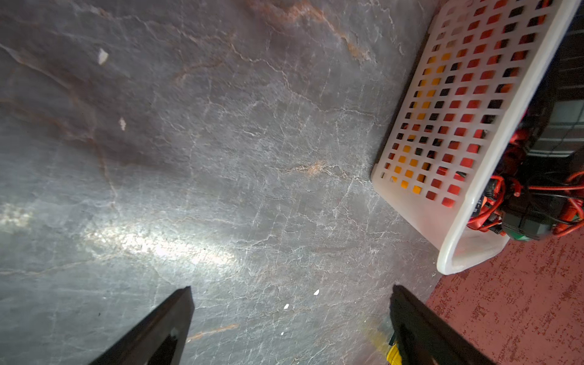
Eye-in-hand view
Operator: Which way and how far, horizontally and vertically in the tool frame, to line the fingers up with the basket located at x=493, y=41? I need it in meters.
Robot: right by 0.156, up by 0.107
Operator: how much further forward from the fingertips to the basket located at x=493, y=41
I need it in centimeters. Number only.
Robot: 12.3
